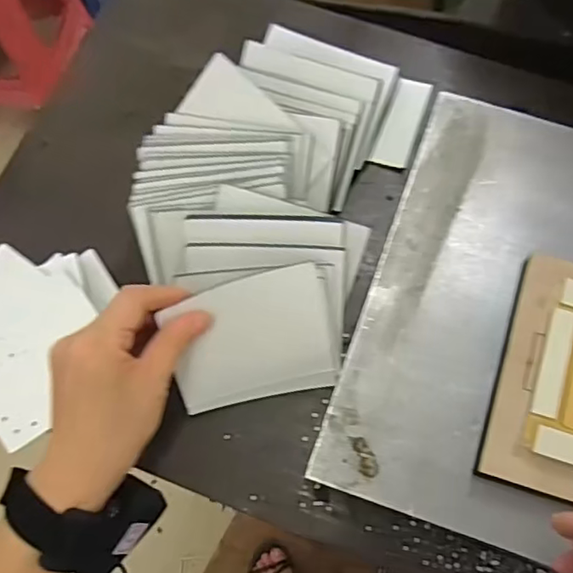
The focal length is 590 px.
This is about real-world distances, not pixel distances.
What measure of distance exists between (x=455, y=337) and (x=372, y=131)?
17.8 cm

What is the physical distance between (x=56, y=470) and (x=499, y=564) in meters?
0.287

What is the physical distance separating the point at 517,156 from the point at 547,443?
222mm

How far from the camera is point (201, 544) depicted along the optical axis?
133.8 cm

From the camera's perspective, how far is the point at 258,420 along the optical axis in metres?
0.415

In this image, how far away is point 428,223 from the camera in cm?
43.5

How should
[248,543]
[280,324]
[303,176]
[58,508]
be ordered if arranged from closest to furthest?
[58,508] < [280,324] < [303,176] < [248,543]

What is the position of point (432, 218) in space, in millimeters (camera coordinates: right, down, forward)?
(108, -48, 437)

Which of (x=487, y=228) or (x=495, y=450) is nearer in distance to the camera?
(x=495, y=450)

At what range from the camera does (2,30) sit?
4.828ft

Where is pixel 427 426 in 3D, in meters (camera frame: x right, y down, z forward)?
(0.095, 0.095, 0.382)

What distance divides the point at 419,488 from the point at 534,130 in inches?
11.27

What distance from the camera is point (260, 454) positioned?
406 millimetres

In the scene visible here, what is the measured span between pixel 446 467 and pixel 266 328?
15.1cm

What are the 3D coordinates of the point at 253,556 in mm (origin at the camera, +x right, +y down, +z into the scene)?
(-68, 571, 1175)

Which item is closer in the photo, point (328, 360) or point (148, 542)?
point (328, 360)

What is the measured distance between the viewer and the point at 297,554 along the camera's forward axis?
1174mm

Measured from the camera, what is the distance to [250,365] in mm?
404

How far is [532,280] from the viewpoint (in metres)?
0.401

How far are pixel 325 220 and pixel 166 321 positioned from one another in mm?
128

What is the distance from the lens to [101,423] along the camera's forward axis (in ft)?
1.043

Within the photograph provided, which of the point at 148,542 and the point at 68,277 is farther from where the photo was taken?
the point at 148,542

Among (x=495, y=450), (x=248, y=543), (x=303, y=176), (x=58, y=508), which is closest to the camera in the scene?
(x=58, y=508)
